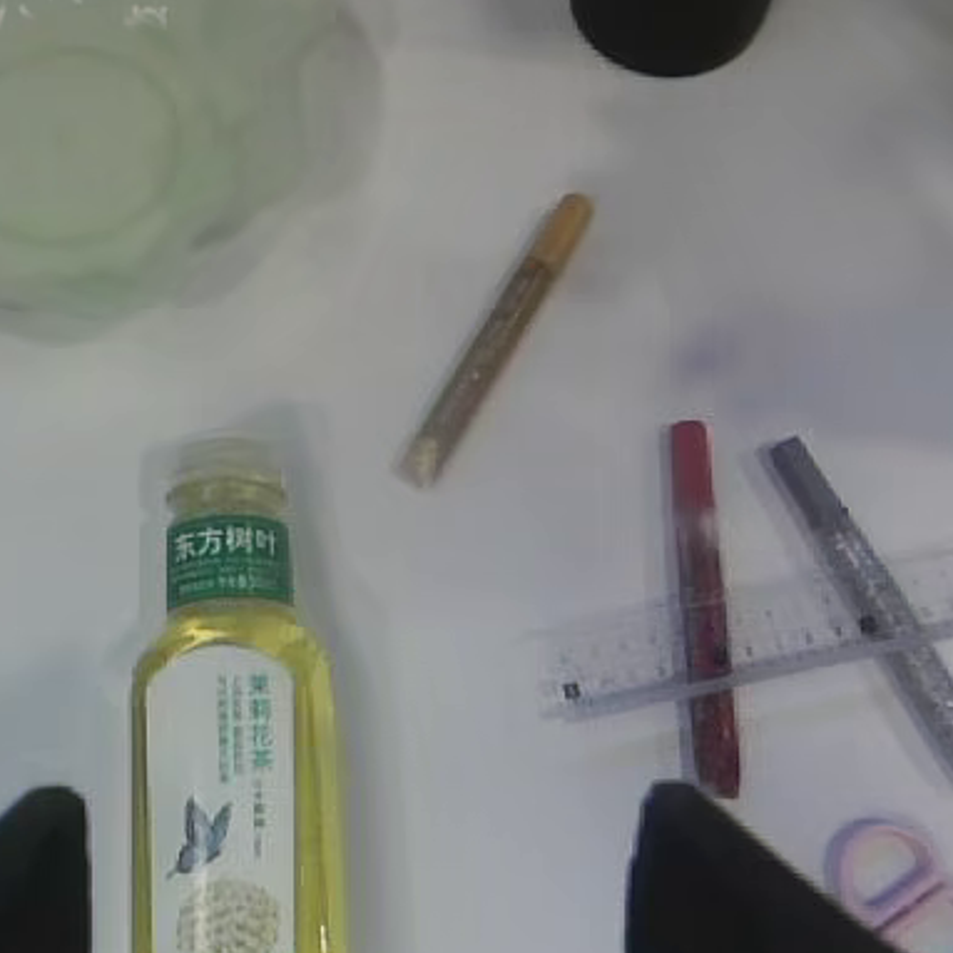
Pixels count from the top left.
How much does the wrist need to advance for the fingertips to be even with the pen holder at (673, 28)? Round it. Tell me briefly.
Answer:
Estimated 16 inches.
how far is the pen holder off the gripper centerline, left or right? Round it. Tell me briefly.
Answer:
Best guess: 5 inches to the right.
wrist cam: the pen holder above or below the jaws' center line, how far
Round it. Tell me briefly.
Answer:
Shift 3 inches up to line up.
